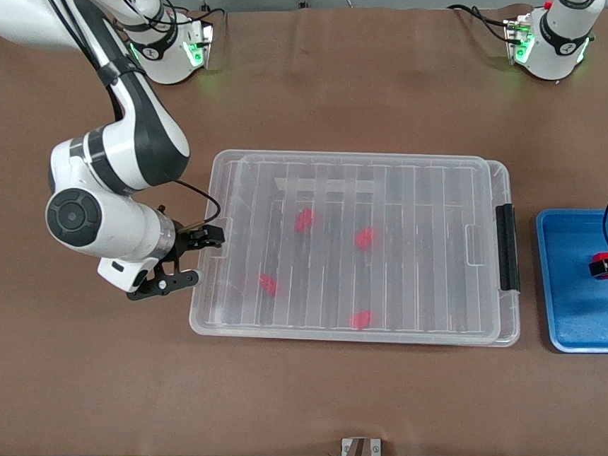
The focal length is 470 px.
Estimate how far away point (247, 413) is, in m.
1.00
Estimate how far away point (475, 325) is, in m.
0.87
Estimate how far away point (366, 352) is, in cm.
103.8
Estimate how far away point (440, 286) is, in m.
0.90
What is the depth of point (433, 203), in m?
0.97
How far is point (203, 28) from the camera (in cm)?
137.2
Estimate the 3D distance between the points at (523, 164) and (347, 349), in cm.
64.5
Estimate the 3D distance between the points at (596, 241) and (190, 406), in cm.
100.3
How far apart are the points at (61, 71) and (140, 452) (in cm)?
105.1
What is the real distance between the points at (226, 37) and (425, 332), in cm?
103.0
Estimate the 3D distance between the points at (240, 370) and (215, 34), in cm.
94.2
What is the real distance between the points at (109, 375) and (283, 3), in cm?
209.7
